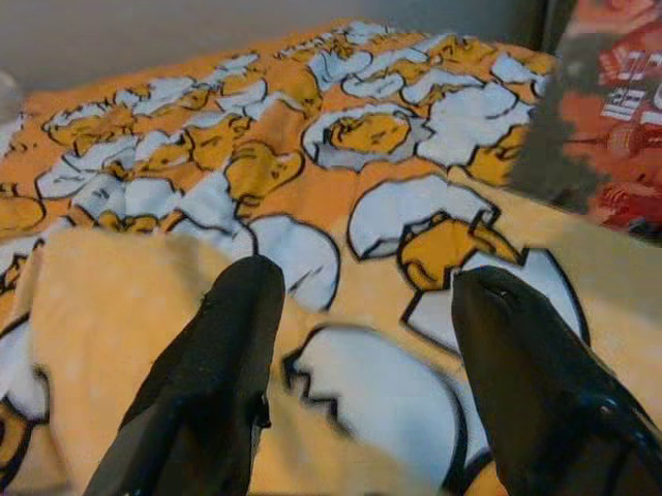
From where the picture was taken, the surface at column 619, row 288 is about 12 inches away.
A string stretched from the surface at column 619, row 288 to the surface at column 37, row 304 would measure 16 inches.
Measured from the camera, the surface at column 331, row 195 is 18 inches away.
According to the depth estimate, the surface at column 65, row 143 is 29 inches from the camera.
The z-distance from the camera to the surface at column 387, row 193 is 17 inches.
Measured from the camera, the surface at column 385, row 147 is 21 inches away.
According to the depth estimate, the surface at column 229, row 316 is 3 inches from the camera.
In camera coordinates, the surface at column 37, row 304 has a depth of 11 inches.
